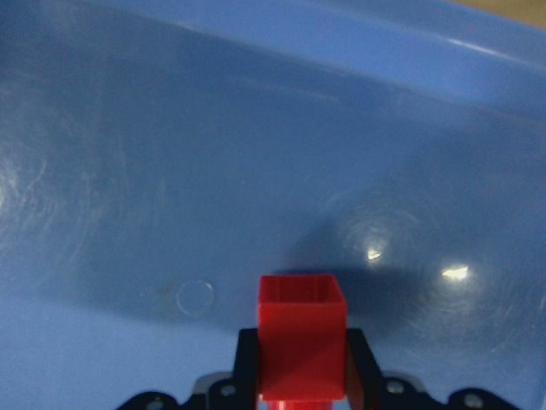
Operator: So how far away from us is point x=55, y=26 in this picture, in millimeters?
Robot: 157 mm
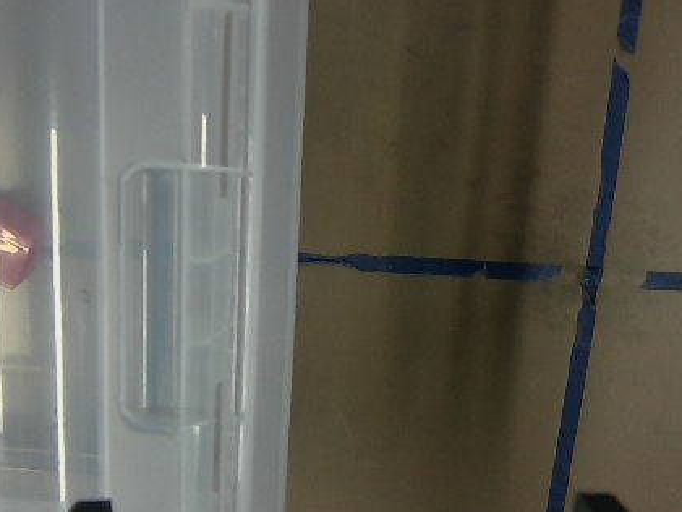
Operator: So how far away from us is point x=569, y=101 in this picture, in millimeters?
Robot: 394 mm
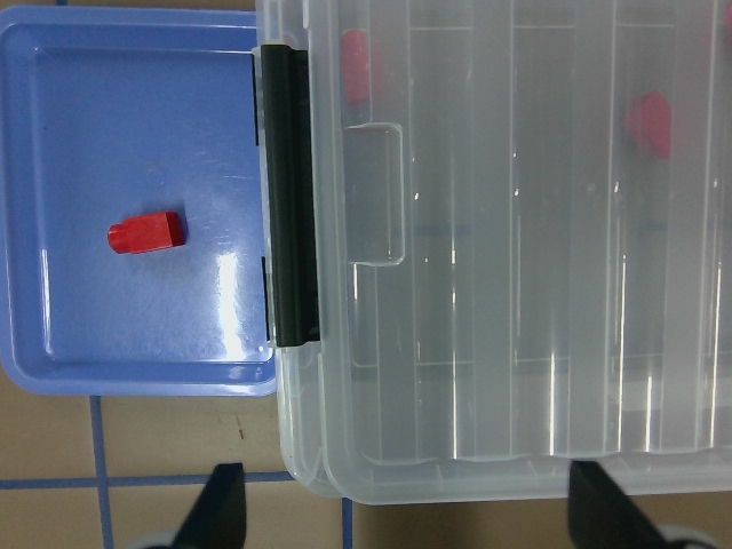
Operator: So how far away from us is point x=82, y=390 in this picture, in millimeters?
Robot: 482 mm
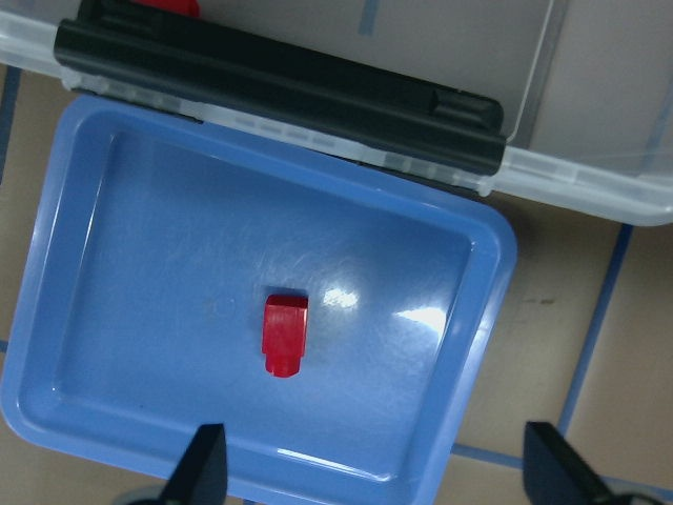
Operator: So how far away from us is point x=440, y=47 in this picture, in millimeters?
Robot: 357 mm
